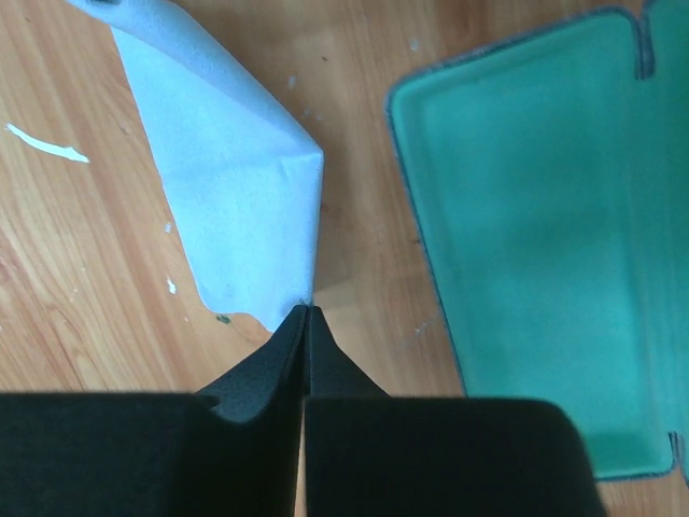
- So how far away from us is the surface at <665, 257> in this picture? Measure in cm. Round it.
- 15 cm.
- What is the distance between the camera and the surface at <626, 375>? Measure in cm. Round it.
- 17 cm.
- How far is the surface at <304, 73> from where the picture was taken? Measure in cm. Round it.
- 15 cm.
